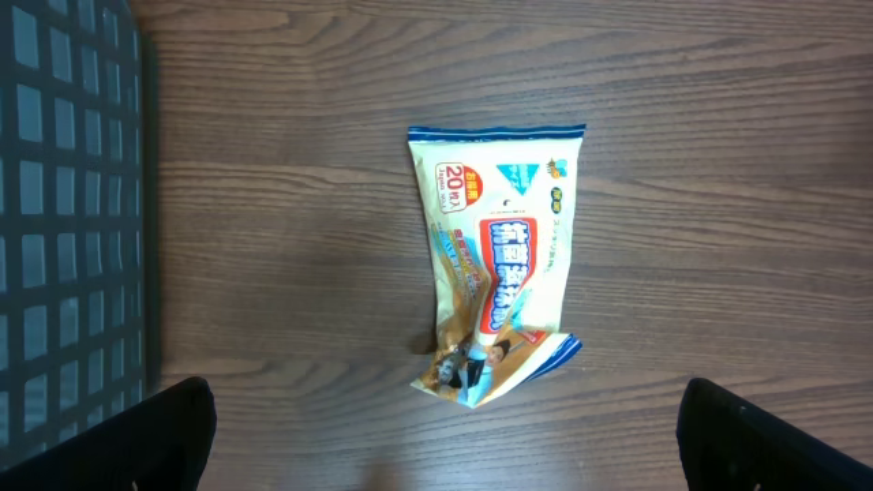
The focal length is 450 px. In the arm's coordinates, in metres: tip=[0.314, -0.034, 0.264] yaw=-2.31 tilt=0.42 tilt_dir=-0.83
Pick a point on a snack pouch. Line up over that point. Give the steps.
Snack pouch: pixel (495, 172)
Where the gripper would land: (424, 275)
Offset right in the image ≈ 0.051 m
Offset up in the image ≈ 0.080 m
Image right, in the arm's axes = (cos(yaw), sin(yaw)) = (cos(-2.31), sin(-2.31)) = (-0.674, -0.739)
Image up, in the arm's axes = (-sin(yaw), cos(yaw)) = (0.739, -0.674)
Move = offset right × image right + offset up × image up = 0.051 × (-0.674, -0.739) + 0.080 × (0.739, -0.674) = (0.025, -0.092) m
Target = tip + move = (0.314, -0.034) + (0.025, -0.092) = (0.339, -0.126) m
Length of the move = √(0.025² + (-0.092)²) = 0.095 m
Lined up already (within 0.02 m)? 0.095 ≥ 0.02, so no
